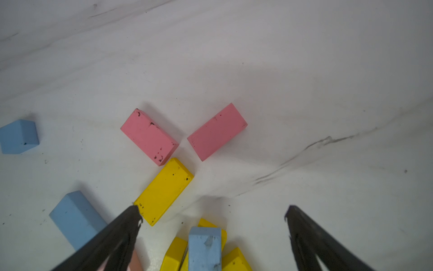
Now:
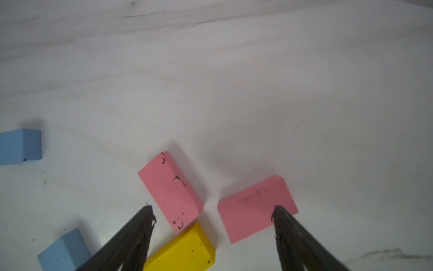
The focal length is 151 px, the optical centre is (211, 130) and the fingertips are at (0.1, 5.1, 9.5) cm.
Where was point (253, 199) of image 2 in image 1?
[212, 123]
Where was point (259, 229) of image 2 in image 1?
[221, 144]
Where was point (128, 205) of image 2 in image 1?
[118, 160]
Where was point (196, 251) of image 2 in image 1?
[176, 174]
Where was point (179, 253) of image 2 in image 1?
[163, 178]
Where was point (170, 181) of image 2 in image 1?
[146, 127]
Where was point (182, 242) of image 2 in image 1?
[164, 170]
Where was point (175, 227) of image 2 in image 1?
[156, 160]
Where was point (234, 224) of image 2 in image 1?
[201, 145]
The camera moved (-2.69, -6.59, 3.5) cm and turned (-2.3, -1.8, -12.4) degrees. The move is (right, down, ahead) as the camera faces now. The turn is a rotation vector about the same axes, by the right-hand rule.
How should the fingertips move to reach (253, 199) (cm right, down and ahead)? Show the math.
Match in image 1: (212, 123)
Lens distortion: small
With the camera's turn undone = (212, 123) rotated by (2.3, 1.8, 12.4) degrees = (219, 118)
Shift in y = 118 - 199 = -81 px
Pixels from centre = 118 - 130 = -12 px
Depth = (focal length * move down - pixels from centre * move ahead) / shift = (151 * (-6.59) - (-12) * 3.5) / (-81) = (-995.09 - (-42)) / (-81) = -953.09 / (-81) = 11.8 cm
Right of the camera ≈ 3.3 cm
Down from the camera ≈ 5.0 cm
From the fingertips = (right, down, depth) - fingertips = (3.3, 5.0, 11.8) - (0.1, 5.1, 9.5) = (3.2, -0.1, 2.3) cm
Between the fingers? no
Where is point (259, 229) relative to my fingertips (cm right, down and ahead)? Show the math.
Match in image 1: (221, 144)
Lens distortion: small
With the camera's turn undone = (221, 144) rotated by (2.3, 1.8, 12.4) degrees = (223, 140)
Shift in y = 140 - 229 = -89 px
Pixels from centre = 140 - 130 = 10 px
Depth = (focal length * move down - pixels from centre * move ahead) / shift = (151 * (-6.59) - 10 * 3.5) / (-89) = (-995.09 - 35) / (-89) = -1030.09 / (-89) = 11.6 cm
Right of the camera ≈ 3.7 cm
Down from the camera ≈ 7.1 cm
From the fingertips = (right, down, depth) - fingertips = (3.7, 7.1, 11.6) - (0.1, 5.1, 9.5) = (3.6, 2.0, 2.1) cm
Between the fingers? no
